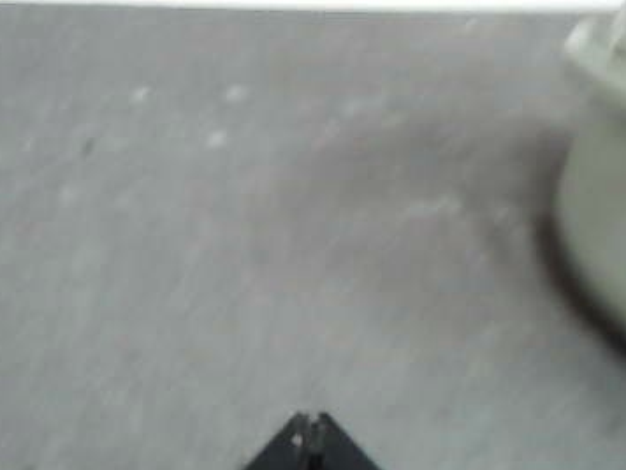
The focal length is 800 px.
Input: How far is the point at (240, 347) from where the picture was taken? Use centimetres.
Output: 33.5 cm
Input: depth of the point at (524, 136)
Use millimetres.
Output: 532 mm
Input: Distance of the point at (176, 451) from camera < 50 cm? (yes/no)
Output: yes
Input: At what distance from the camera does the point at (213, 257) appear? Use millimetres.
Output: 389 mm
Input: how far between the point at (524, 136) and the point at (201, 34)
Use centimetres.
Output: 27.6 cm
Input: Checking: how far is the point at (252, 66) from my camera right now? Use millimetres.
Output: 604 mm
